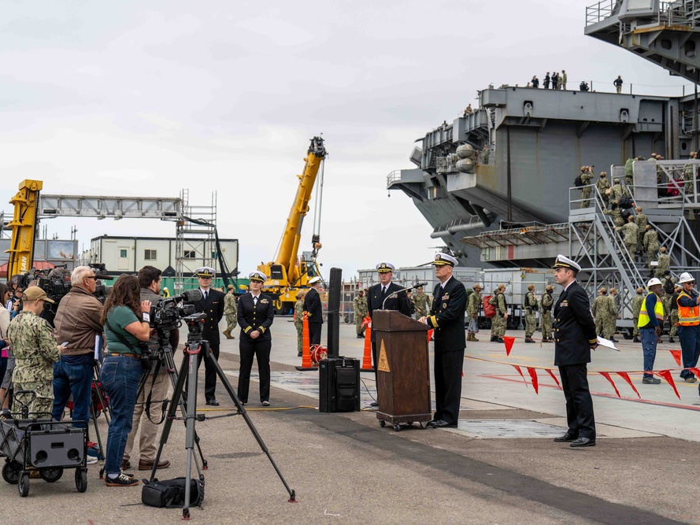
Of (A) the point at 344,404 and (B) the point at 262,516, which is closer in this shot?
(B) the point at 262,516

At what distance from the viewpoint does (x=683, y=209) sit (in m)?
30.8

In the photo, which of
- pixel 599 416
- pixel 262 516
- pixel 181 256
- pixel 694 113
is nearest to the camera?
pixel 262 516

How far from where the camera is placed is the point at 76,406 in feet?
24.1

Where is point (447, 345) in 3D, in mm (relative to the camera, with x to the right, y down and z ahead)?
(1118, 947, 9835)

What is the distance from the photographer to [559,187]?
139 ft

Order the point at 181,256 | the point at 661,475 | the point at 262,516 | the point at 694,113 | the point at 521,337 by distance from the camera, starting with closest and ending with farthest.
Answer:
1. the point at 262,516
2. the point at 661,475
3. the point at 521,337
4. the point at 694,113
5. the point at 181,256

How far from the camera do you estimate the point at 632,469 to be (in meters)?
7.40

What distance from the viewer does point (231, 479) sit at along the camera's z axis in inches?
276

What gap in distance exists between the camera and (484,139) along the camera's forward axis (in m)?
43.9

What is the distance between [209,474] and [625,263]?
25498 mm

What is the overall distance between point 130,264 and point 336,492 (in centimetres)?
5238

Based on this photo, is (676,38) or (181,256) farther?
(181,256)

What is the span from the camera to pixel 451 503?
616cm

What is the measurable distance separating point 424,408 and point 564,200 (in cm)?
3458

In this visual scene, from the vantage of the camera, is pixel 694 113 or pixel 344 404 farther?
pixel 694 113

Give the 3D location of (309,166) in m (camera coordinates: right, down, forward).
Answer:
(-1.93, -4.62, 41.26)

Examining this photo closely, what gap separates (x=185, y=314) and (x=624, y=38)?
1076 inches

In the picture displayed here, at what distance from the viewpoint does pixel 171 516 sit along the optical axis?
5802 millimetres

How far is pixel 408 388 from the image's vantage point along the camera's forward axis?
952cm

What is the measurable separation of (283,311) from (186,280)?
7.38 meters

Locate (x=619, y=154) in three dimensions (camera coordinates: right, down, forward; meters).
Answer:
(13.41, -5.37, 42.89)

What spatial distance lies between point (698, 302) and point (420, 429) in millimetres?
6452
